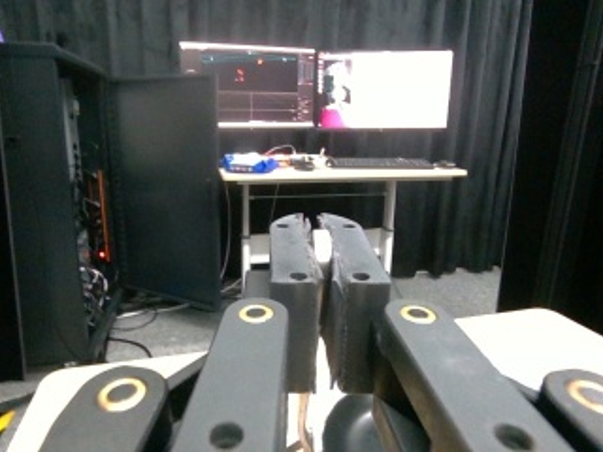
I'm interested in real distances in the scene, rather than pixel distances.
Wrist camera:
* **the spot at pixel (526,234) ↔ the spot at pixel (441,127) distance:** 0.69 m
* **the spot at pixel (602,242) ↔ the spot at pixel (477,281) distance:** 1.07 m
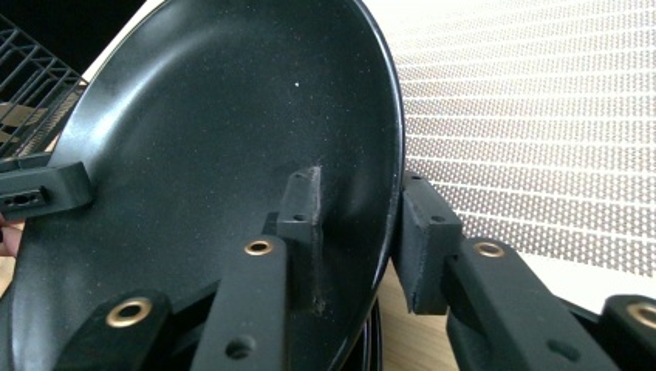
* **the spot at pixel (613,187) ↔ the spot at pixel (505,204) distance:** 0.04 m
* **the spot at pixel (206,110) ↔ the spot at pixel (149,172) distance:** 0.05 m
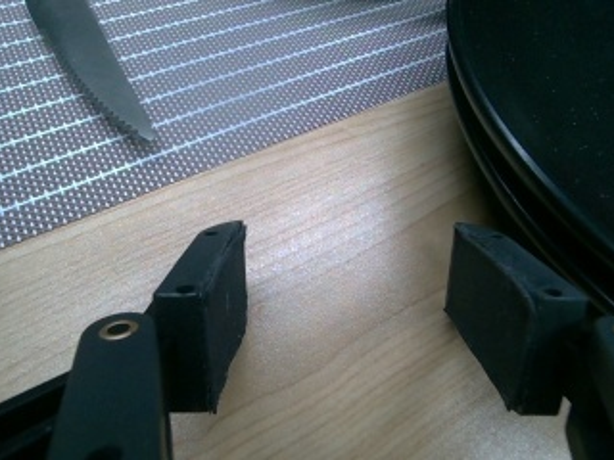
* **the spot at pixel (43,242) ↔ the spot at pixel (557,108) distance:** 0.15 m
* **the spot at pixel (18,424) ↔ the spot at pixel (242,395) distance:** 0.05 m
